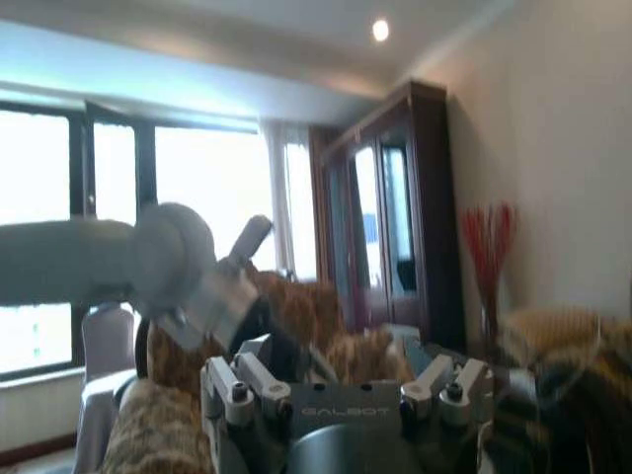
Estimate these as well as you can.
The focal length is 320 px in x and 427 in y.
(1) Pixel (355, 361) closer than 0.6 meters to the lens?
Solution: No
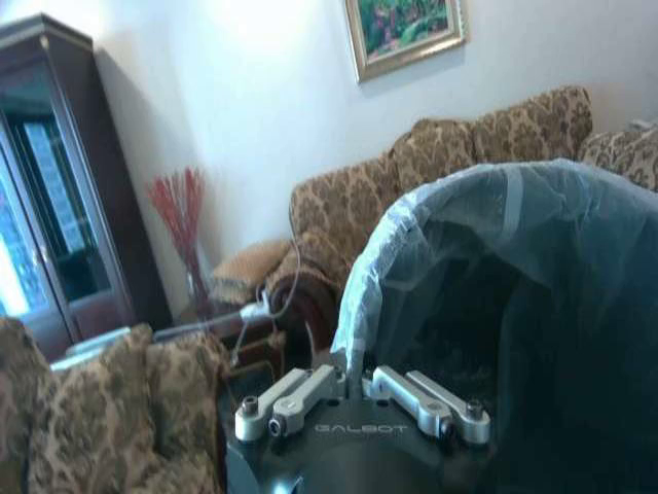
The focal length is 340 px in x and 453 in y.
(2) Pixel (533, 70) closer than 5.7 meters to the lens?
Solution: Yes
